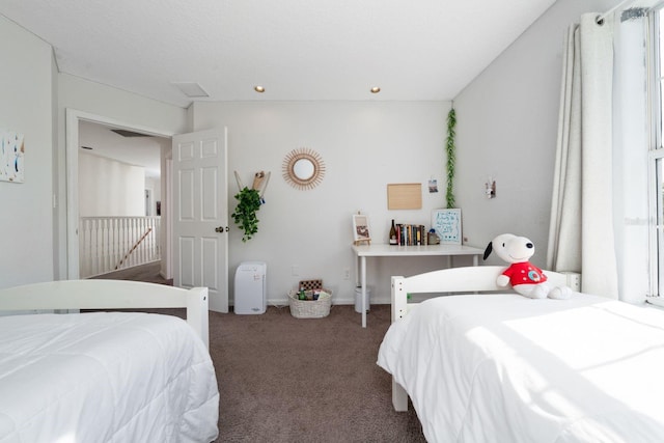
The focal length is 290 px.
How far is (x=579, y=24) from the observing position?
1.50 metres

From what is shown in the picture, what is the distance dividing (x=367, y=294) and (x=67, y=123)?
130 inches

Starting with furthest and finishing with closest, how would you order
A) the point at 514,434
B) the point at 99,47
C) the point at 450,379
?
the point at 99,47, the point at 450,379, the point at 514,434

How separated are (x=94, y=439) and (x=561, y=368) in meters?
1.04

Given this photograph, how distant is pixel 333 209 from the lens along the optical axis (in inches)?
128

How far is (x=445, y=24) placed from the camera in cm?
196

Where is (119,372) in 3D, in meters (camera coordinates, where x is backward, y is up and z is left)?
(-0.75, -0.39, 0.55)

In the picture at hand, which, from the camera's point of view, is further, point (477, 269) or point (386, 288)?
point (386, 288)

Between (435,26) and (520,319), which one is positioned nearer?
(520,319)

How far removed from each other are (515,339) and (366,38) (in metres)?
2.17

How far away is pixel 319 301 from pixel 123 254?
17.0 feet

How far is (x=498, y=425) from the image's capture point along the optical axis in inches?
24.3

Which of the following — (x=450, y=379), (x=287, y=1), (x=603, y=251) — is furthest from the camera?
(x=287, y=1)

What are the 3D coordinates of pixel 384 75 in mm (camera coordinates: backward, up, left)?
(-2666, 1363, -488)

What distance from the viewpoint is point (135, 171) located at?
7.27 m

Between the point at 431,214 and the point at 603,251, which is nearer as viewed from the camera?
the point at 603,251

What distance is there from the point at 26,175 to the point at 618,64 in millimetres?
3644

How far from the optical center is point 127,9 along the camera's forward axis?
1848mm

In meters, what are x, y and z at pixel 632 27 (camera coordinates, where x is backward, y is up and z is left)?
(-1.37, 0.93, -1.43)

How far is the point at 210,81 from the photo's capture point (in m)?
2.80

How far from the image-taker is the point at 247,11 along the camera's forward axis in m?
1.85

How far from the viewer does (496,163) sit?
2.39 m

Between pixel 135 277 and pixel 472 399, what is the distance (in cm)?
570
